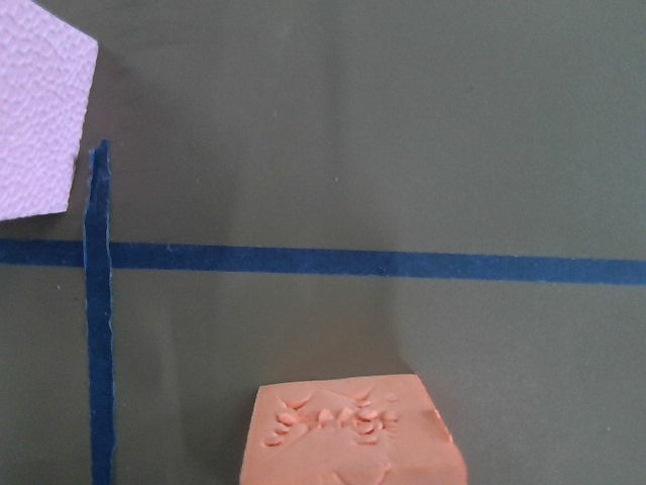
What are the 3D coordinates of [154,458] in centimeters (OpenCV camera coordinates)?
(-6.5, 8.3, 18.2)

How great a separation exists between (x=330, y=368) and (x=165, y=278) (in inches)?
2.79

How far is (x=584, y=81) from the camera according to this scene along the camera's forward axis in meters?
0.17

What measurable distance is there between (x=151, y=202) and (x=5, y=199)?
4.7 cm

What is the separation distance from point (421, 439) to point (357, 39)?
0.13 metres

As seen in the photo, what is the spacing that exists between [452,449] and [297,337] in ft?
0.23

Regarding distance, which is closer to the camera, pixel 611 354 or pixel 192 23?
pixel 192 23

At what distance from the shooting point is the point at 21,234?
16.8 cm

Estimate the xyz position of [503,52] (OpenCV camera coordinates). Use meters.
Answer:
(0.064, -0.068, 0.166)

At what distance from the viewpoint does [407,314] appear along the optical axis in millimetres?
178

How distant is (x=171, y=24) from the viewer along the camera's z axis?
0.529 feet

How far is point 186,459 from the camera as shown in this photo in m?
0.18

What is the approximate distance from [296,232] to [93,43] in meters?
0.09

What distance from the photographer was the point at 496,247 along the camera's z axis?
176 millimetres

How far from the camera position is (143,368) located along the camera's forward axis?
177 millimetres

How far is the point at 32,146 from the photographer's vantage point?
0.14m

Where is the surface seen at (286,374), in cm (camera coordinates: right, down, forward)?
(-1.4, 5.0, 18.0)

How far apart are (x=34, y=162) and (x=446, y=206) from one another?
13.7 centimetres

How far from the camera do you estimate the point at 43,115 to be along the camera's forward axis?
0.14m
